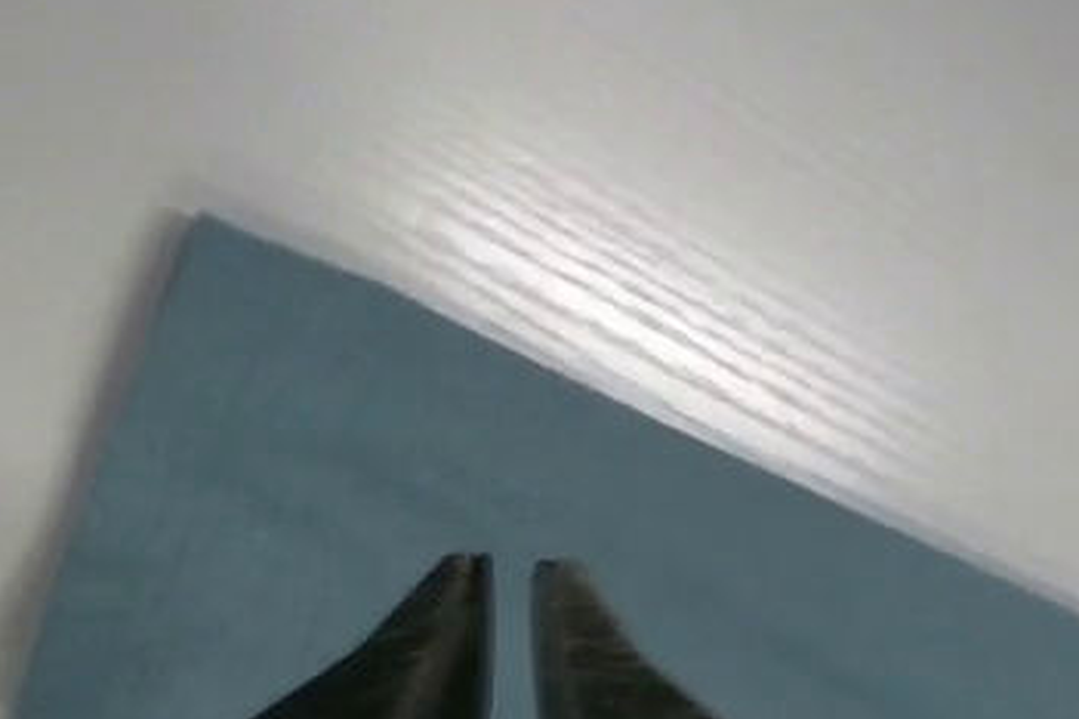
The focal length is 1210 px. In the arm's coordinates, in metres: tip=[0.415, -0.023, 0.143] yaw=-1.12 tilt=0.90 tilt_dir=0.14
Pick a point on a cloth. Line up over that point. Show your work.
Cloth: at (297, 464)
Going straight down, the gripper lands at: (321, 494)
Gap right in the picture ≈ -0.005 m
Gap up in the picture ≈ 0.007 m
Picture right, in the arm's axes = (cos(yaw), sin(yaw)) = (cos(-1.12), sin(-1.12)) = (0.436, -0.900)
Picture up, in the arm's axes = (-sin(yaw), cos(yaw)) = (0.900, 0.436)
Move = gap right * picture right + gap up * picture up = -0.005 * (0.436, -0.900) + 0.007 * (0.900, 0.436) = (0.004, 0.008) m
New position = tip + move = (0.415, -0.023) + (0.004, 0.008) = (0.419, -0.015) m
Distance to move = sqrt(0.004^2 + 0.008^2) = 0.009 m
Lined up to begin with (within 0.02 m)? 0.009 < 0.02, so yes
